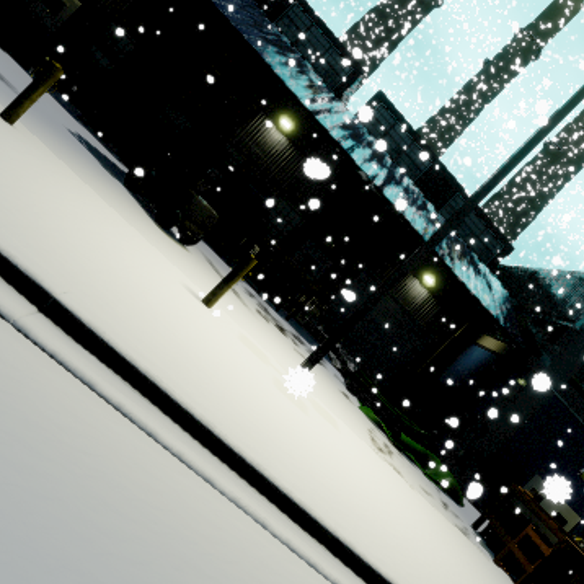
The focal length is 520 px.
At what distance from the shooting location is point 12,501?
2914 mm

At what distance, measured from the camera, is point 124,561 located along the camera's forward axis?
309cm

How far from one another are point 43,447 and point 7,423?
0.25 meters

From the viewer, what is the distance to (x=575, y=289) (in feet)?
68.3

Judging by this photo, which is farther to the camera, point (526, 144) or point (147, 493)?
point (526, 144)

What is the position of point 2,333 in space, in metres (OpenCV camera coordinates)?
(-2.12, 0.35, 4.31)

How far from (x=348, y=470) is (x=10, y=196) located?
5418 millimetres

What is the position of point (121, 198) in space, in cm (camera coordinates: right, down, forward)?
(-369, -201, 1284)

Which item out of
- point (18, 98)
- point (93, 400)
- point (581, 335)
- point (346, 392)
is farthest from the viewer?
point (581, 335)

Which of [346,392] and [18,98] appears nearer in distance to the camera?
[18,98]

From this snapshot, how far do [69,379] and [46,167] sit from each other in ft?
17.5

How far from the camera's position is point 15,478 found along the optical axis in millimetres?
3079

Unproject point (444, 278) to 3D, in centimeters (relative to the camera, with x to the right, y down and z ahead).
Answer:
(753, -61, 2479)

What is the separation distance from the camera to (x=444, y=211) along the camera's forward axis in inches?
1089

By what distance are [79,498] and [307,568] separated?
91.4 inches

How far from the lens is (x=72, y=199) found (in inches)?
327

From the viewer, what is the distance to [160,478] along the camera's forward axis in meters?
4.14

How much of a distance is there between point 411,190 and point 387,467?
51.2 feet

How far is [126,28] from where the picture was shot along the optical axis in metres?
24.0

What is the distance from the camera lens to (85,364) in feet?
15.3

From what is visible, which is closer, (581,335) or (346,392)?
(346,392)

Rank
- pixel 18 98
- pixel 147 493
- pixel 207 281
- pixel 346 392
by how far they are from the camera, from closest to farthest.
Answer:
pixel 147 493, pixel 18 98, pixel 207 281, pixel 346 392

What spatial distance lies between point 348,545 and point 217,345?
365cm
